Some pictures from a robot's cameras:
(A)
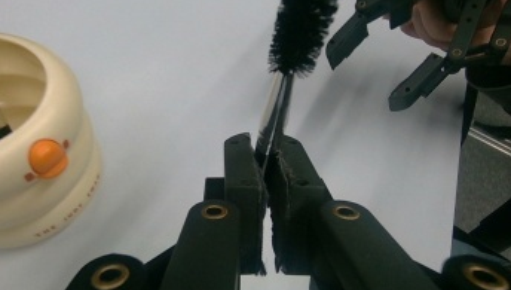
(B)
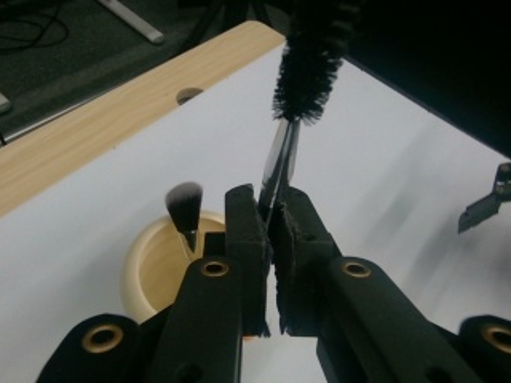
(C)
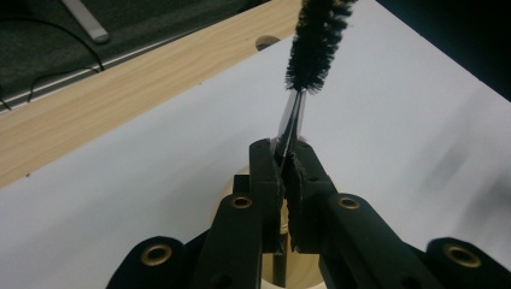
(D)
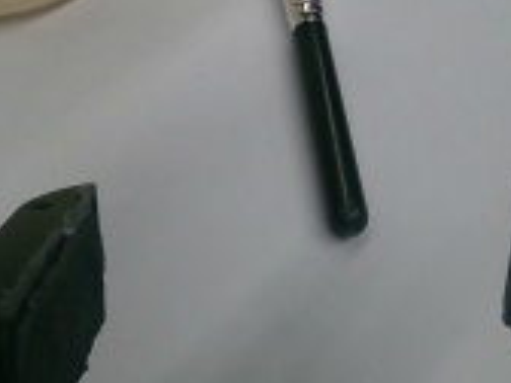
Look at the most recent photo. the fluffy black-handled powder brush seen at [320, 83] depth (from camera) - 0.209 m.
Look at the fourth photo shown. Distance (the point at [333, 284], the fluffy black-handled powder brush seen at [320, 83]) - 0.064 m.
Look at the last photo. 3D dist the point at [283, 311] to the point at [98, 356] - 0.051 m.
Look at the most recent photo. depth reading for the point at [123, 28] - 0.223 m.
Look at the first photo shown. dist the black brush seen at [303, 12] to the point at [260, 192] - 0.046 m.
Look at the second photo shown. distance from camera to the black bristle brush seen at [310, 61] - 0.082 m.
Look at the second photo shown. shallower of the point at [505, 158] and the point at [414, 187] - The point at [414, 187].
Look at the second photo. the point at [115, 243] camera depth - 0.330 m.
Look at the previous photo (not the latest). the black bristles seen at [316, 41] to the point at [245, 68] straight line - 0.290 m.
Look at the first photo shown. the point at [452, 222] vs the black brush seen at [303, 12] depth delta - 0.208 m.
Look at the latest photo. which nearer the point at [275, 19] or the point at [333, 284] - The point at [333, 284].
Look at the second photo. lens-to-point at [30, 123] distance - 1.188 m.
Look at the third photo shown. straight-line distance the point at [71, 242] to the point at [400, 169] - 0.366 m.
